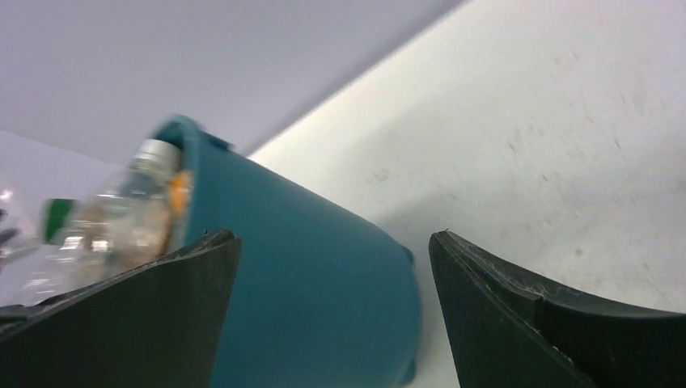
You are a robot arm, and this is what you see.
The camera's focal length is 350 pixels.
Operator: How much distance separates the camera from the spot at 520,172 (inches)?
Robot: 13.5
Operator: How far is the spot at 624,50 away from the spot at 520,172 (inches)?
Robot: 5.4
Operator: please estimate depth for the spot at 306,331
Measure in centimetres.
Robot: 22.7
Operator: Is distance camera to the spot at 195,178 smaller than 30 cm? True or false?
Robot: True.
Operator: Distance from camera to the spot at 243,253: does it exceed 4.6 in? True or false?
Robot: True.
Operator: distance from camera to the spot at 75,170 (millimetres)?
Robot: 776
